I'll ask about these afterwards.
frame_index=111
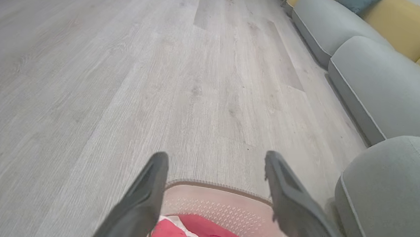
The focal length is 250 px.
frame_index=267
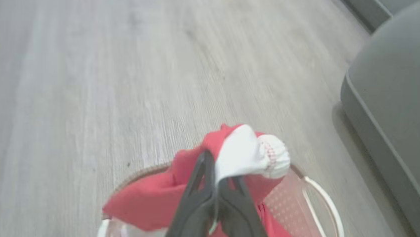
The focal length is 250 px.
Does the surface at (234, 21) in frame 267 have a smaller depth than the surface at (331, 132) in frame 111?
yes
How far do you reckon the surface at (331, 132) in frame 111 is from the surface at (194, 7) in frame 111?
around 131.6cm
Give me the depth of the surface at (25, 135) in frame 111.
around 62.0cm
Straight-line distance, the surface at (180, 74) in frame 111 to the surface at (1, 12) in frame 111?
around 70.8cm
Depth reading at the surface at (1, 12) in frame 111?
around 94.3cm
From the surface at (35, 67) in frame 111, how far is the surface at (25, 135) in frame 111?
around 28.7cm
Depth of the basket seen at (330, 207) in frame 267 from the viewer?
around 32.8cm
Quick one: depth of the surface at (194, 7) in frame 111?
around 183.5cm
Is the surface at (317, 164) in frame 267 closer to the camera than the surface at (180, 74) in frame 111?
yes
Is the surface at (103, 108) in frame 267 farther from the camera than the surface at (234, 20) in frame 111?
no
